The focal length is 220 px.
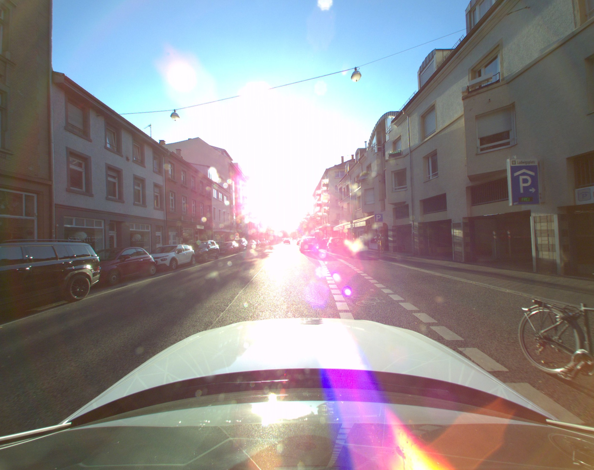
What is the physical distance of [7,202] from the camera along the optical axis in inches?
367

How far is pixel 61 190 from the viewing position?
10.9 meters

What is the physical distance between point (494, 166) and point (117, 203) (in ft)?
67.7

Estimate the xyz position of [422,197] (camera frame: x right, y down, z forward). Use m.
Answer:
(8.09, -2.40, 14.76)

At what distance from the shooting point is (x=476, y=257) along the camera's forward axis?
11.6m

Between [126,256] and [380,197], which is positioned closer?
[126,256]

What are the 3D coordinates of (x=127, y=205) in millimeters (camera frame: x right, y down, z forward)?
(-11981, -1941, 15348)

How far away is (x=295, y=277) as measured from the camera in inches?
345

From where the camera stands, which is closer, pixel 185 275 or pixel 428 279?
pixel 428 279

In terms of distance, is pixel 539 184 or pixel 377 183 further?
pixel 377 183

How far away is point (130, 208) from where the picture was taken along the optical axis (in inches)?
612

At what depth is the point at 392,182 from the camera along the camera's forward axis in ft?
58.1

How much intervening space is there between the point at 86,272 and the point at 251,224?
58.2 meters

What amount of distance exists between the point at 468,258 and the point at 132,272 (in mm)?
16119

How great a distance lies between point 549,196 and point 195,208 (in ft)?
92.7

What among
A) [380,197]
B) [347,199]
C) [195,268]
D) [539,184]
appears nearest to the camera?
[539,184]

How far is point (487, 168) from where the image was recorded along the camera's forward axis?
9349 millimetres

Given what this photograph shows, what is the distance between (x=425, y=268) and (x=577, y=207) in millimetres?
5152

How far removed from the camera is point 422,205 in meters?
15.1

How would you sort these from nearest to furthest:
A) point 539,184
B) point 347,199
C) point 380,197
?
point 539,184 → point 380,197 → point 347,199

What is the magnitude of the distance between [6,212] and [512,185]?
66.6 feet

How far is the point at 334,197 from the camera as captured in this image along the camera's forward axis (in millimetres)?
48885

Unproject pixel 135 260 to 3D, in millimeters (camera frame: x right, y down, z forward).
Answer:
(-7450, 1200, 9967)
